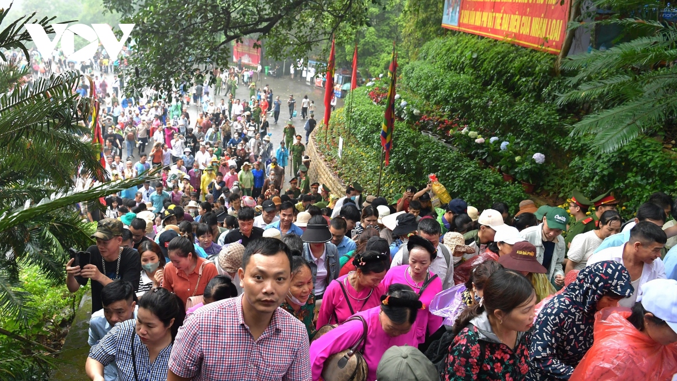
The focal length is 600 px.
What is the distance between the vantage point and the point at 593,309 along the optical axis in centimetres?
311

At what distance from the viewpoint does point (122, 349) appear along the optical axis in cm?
332

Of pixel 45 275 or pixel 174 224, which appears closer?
pixel 45 275

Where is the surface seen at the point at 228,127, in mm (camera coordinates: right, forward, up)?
(-4192, 22797, 2392)

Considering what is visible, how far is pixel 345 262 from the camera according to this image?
5793 mm

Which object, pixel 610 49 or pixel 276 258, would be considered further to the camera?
pixel 610 49

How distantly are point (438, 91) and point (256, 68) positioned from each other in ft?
96.0

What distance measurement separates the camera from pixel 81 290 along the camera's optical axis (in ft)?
24.0

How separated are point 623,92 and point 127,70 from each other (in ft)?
31.8

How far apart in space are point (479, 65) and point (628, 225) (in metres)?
10.9

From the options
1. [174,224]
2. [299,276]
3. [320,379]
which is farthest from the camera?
[174,224]

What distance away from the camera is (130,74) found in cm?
1222

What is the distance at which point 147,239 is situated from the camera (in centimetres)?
627

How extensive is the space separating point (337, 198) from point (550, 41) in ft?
19.4

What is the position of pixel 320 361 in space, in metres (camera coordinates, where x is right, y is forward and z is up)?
(-0.10, 3.34, -0.96)

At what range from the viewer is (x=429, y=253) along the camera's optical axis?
14.5 ft

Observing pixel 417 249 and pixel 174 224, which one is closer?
pixel 417 249

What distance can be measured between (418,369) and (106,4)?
1239cm

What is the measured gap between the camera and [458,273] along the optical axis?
5270mm

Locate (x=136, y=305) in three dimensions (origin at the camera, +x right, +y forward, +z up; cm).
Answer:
(-138, 409, -79)

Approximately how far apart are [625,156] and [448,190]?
10.3ft

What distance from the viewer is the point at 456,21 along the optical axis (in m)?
18.8

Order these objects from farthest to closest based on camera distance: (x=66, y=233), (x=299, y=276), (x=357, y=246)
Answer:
1. (x=357, y=246)
2. (x=66, y=233)
3. (x=299, y=276)
